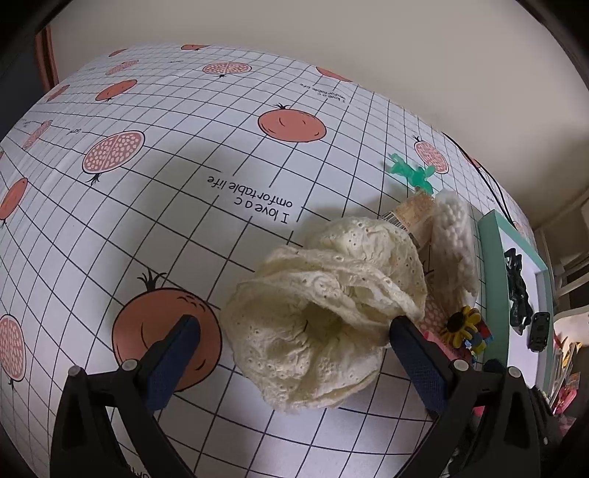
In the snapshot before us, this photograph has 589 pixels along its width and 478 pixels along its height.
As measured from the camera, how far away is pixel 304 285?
0.296ft

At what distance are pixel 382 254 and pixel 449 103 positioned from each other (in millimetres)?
390

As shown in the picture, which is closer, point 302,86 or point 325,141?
point 325,141

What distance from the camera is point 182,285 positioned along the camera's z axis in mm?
120

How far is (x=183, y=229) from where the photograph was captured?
13.3 centimetres

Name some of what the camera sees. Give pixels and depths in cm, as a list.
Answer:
- scrunchie (317, 313): 9.7 cm

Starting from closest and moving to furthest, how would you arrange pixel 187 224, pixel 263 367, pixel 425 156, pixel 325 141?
pixel 263 367 → pixel 187 224 → pixel 325 141 → pixel 425 156

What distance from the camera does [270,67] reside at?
258mm

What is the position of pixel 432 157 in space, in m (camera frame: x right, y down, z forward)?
(0.190, -0.131, 0.247)

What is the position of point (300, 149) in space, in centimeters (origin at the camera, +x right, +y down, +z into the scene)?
(0.6, -9.2, 18.6)

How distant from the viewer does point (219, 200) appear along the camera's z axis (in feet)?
0.484

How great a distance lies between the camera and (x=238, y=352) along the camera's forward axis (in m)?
0.096

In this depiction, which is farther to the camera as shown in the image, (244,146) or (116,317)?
(244,146)

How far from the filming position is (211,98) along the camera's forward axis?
0.644 ft

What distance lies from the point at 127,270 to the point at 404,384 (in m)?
0.197

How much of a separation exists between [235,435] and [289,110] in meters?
0.281

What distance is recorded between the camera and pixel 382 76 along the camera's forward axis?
0.287 meters

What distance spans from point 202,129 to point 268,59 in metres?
0.234
